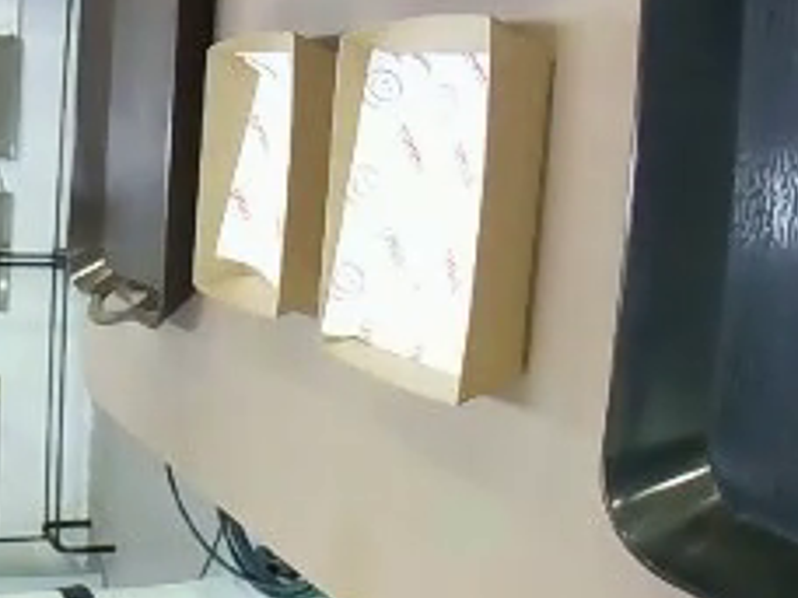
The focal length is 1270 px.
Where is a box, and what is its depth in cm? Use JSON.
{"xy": [453, 222], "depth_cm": 47.4}
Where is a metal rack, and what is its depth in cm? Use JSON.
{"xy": [64, 529], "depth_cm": 435.0}
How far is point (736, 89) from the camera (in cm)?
34.4
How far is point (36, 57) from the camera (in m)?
4.055
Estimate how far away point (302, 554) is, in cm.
66.8
